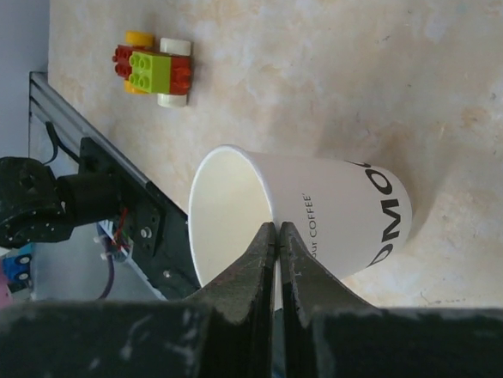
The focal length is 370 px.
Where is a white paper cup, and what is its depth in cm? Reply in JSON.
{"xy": [343, 199], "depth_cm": 18.2}
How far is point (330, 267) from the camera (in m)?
0.176
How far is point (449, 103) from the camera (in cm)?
21.5
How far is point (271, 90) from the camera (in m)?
0.297
